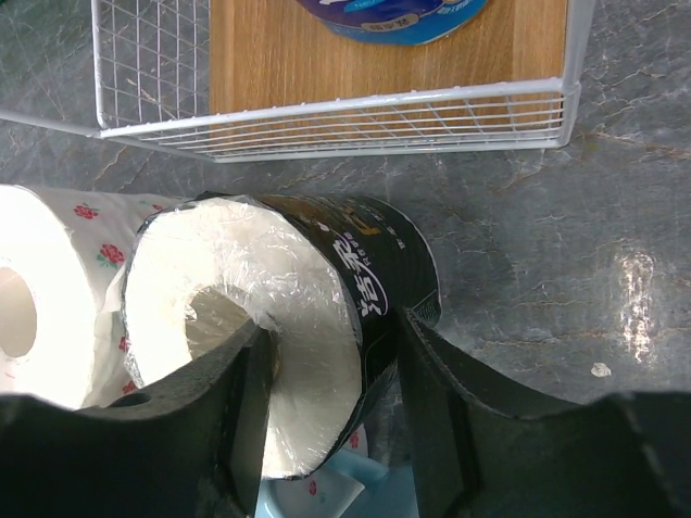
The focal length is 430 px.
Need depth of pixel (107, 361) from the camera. 165 mm
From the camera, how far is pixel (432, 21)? 175 mm
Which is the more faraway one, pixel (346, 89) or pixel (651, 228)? pixel (346, 89)
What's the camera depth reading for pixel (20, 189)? 165 mm
